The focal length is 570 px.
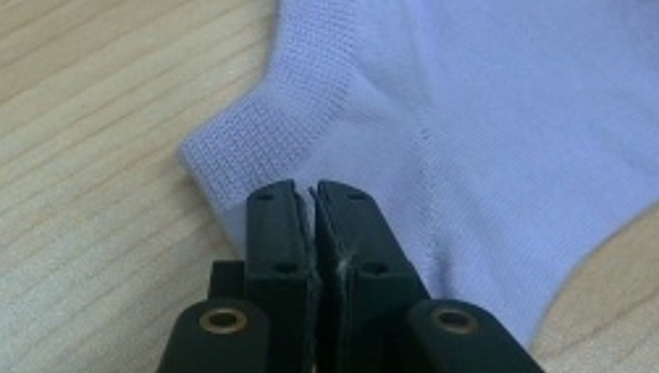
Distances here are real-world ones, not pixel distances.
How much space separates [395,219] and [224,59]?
5.7 cm

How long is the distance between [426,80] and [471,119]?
0.012 meters

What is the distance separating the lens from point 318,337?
8.3 centimetres

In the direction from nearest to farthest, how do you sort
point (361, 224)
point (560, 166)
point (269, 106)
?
point (361, 224) → point (269, 106) → point (560, 166)

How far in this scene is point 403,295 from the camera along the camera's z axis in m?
0.075

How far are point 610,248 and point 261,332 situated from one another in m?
0.089

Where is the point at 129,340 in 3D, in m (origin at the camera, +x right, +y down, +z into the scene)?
(-0.037, 0.028, 0.099)

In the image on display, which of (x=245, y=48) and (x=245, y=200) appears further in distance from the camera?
(x=245, y=48)

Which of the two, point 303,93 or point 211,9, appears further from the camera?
point 211,9

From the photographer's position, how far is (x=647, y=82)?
0.149 metres

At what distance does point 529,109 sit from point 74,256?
105 mm

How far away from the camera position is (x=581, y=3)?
0.157 m

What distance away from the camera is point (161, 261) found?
107 mm

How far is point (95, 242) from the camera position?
107 millimetres

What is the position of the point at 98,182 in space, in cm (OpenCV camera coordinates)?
(-4.8, -0.1, 11.3)

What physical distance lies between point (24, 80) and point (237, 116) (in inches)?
2.08

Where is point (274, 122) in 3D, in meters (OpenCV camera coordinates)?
(-0.011, -0.012, 0.109)

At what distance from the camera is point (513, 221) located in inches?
4.37

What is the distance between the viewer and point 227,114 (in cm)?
11.5

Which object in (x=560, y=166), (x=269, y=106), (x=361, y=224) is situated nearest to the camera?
(x=361, y=224)

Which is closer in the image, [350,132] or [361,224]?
[361,224]

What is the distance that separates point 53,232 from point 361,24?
77 millimetres

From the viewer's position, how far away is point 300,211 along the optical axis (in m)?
0.092
